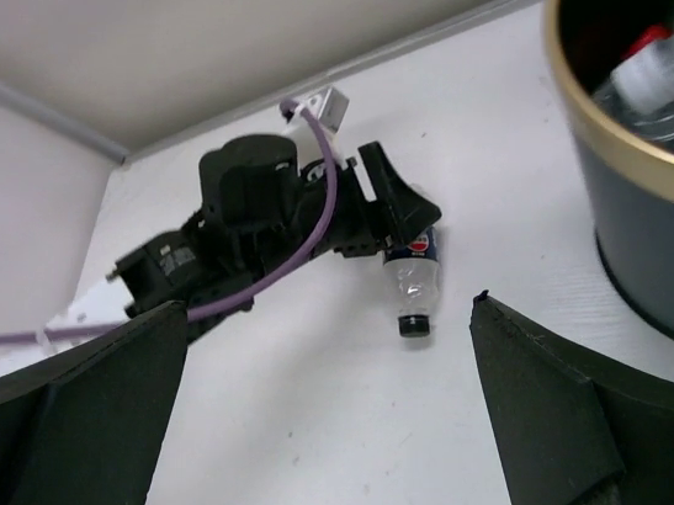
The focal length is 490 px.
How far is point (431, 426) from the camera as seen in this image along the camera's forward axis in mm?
456

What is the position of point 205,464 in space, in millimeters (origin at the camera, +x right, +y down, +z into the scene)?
(-158, 255, 588)

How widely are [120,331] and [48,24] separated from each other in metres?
0.831

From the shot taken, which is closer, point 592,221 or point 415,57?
point 592,221

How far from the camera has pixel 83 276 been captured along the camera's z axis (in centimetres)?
90.6

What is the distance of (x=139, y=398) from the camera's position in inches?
4.49

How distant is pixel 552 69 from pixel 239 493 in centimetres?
52.4

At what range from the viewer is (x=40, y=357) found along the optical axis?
32.7 cm

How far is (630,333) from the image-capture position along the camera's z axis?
0.395m

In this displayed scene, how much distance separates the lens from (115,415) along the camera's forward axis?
4.05 inches

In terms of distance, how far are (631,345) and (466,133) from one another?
0.283m

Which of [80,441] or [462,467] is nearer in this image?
[80,441]

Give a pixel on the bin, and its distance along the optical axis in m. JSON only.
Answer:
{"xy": [664, 254], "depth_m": 0.251}

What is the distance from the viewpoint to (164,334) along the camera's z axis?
0.130m

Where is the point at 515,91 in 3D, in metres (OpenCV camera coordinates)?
(0.201, -0.181, 0.538)

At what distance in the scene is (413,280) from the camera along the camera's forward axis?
1.547 ft

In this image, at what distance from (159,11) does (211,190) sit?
497mm

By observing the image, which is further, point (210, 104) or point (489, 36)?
point (210, 104)
